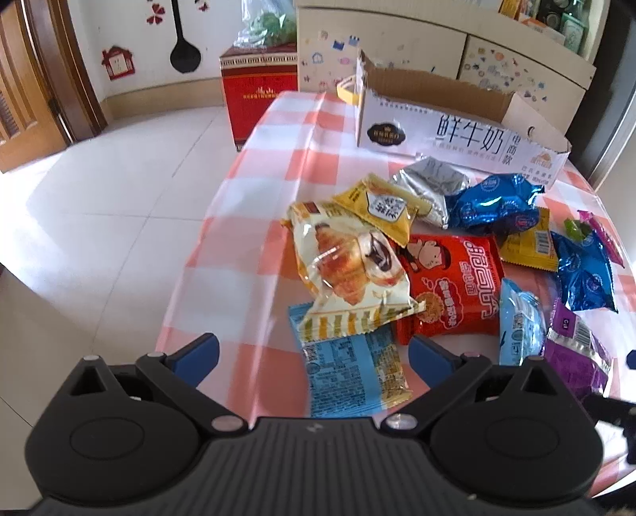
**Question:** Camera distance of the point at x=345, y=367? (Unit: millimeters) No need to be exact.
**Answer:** It's 179mm away.

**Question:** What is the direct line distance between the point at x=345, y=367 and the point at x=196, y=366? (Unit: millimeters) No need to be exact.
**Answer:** Looks like 100mm.

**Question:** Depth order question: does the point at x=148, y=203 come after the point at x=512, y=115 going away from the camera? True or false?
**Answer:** true

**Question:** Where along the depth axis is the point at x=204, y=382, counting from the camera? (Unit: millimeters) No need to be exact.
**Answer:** It's about 183mm away.

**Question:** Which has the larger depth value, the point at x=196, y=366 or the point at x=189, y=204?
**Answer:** It would be the point at x=189, y=204.

